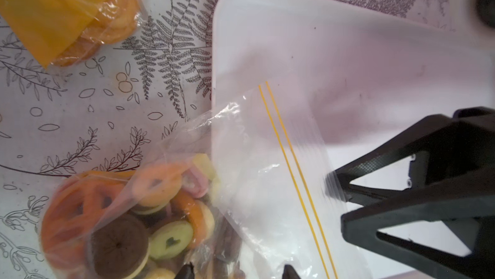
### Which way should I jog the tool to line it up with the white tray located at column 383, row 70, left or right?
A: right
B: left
A

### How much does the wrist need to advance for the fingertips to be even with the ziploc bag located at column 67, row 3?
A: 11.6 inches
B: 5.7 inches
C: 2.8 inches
C

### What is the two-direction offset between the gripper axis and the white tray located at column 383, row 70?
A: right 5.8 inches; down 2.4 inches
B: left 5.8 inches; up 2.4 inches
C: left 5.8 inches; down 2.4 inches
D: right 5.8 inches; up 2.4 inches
D

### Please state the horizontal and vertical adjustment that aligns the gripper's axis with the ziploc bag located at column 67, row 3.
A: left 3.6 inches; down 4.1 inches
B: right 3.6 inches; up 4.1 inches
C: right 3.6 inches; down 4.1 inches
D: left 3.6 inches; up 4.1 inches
D

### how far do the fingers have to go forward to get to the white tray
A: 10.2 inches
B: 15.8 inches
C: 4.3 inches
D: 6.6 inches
D

